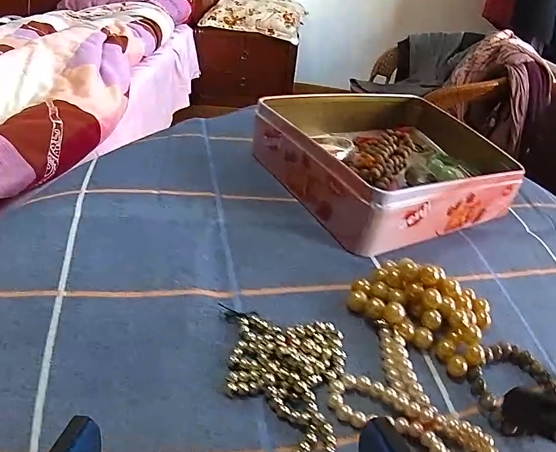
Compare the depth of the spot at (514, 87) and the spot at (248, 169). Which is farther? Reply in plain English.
The spot at (514, 87), by depth.
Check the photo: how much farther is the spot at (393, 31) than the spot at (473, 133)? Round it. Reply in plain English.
By about 195 cm.
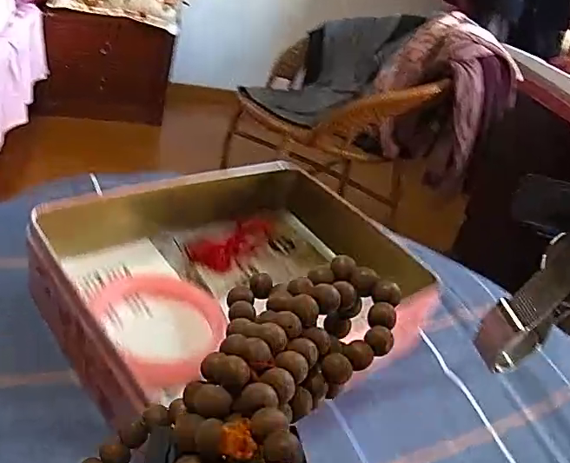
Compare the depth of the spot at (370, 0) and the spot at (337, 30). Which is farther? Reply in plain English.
The spot at (370, 0), by depth.
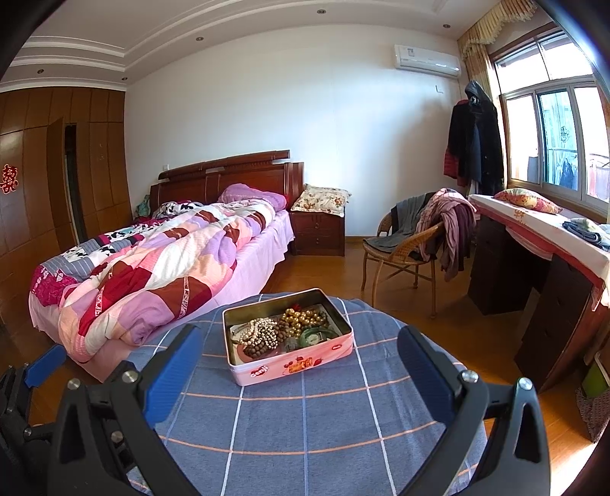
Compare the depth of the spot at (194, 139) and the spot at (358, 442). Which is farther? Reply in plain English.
The spot at (194, 139), by depth.
